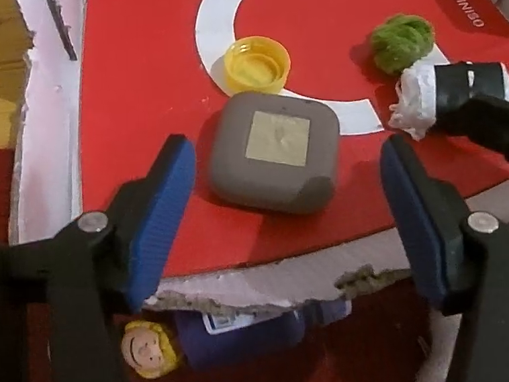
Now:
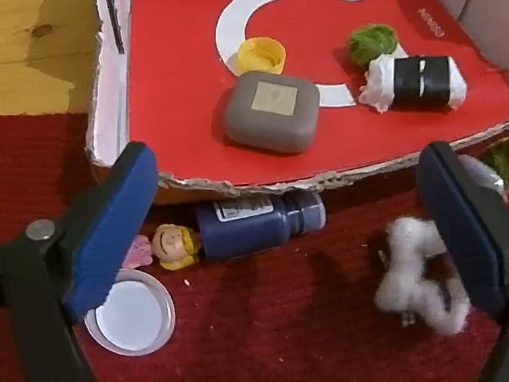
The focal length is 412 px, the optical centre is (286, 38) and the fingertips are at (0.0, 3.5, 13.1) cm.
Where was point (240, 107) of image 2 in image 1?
[231, 154]
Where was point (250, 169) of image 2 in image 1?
[247, 243]
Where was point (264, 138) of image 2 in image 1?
[266, 197]
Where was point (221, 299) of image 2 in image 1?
out of view
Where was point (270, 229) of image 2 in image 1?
[278, 329]
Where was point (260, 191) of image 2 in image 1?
[263, 307]
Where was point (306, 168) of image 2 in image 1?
[325, 236]
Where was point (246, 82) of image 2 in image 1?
[238, 111]
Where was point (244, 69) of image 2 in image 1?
[234, 86]
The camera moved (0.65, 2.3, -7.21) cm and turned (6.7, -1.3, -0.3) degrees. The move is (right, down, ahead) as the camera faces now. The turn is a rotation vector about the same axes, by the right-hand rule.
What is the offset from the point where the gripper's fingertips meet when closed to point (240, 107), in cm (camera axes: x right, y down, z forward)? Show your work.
Match in image 1: (231, 154)
Lens distortion: small
Corrected for the turn = (231, 154) rotated by (-6.7, 1.3, 0.3) degrees = (238, 207)
Disparity in y = 207 − 107 = 100 px
Pixels from centre = 207 − 38 = 169 px
Depth = (focal length × move down − pixels from centre × move ahead) / disparity = (412 × 2.3 − 169 × (-7.21)) / 100 = (947.6 − (-1218.49)) / 100 = 2166.09 / 100 = 21.7 cm
Right of the camera = (x − centre x) × depth / focal length = (240 − 286) × 21.7 / 412 = -2.4 cm
Down from the camera = (y − centre y) × depth / focal length = (107 − 38) × 21.7 / 412 = 3.6 cm
Offset = (right, down, depth) − fingertips = (-2.4, 3.6, 21.7) − (0.0, 3.5, 13.1) = (-2.4, 0.1, 8.6) cm
If I closed now, would that point be between the fingertips? no
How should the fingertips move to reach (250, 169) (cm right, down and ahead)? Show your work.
Match in image 1: (247, 243)
Lens distortion: large, but it mostly cancels out here
Corrected for the turn = (247, 243) rotated by (-6.7, 1.3, 0.3) degrees = (253, 306)
Disparity in y = 306 − 169 = 137 px
Pixels from centre = 306 − 38 = 268 px
Depth = (focal length × move down − pixels from centre × move ahead) / disparity = (412 × 2.3 − 268 × (-7.21)) / 137 = (947.6 − (-1932.28)) / 137 = 2879.88 / 137 = 21.0 cm
Right of the camera ≈ -2.0 cm
Down from the camera ≈ 6.9 cm
Offset = (right, down, depth) − fingertips = (-2.0, 6.9, 21.0) − (0.0, 3.5, 13.1) = (-2.0, 3.4, 7.9) cm
If I closed now, would that point be between the fingertips? no
